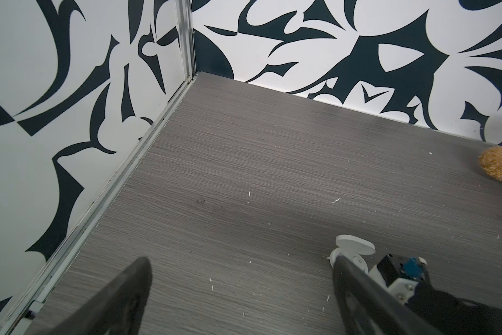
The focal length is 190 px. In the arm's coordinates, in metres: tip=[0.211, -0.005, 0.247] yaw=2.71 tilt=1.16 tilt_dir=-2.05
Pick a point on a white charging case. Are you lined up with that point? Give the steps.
White charging case: at (353, 246)
Where the gripper would land if lowered vertically: (221, 307)
Offset right in the image ≈ 0.218 m
Offset up in the image ≈ 0.075 m
Image right, in the arm's axes = (cos(yaw), sin(yaw)) = (cos(2.71), sin(2.71)) = (-0.908, 0.418)
Image up, in the arm's axes = (-sin(yaw), cos(yaw)) = (-0.418, -0.908)
Move = offset right × image right + offset up × image up = 0.218 × (-0.908, 0.418) + 0.075 × (-0.418, -0.908) = (-0.229, 0.023) m
New position = tip + move = (0.211, -0.005) + (-0.229, 0.023) = (-0.018, 0.018) m
Length of the move = √((-0.229)² + 0.023²) = 0.230 m
Lined up (within 0.02 m)? 0.230 ≥ 0.02, so no
